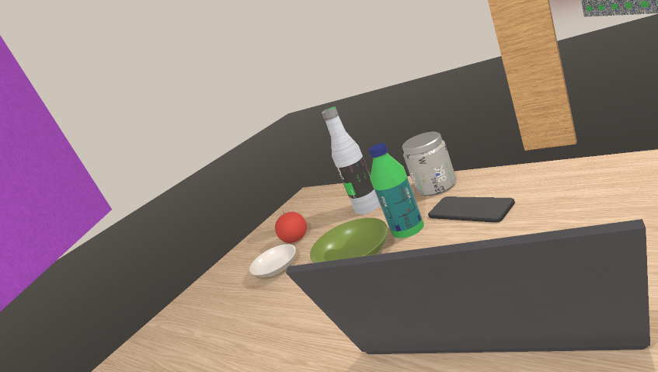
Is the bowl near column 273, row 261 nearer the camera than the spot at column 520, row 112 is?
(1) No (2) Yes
(2) Yes
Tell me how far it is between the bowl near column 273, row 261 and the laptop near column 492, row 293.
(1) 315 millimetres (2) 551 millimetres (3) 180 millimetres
(2) 551 millimetres
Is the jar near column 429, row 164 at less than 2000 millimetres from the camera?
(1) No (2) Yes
(2) Yes
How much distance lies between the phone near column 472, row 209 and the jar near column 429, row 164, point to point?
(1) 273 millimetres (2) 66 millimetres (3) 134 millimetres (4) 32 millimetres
(3) 134 millimetres
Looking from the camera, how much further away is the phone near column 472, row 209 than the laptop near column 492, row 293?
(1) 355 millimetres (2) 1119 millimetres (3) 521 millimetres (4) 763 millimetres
(1) 355 millimetres
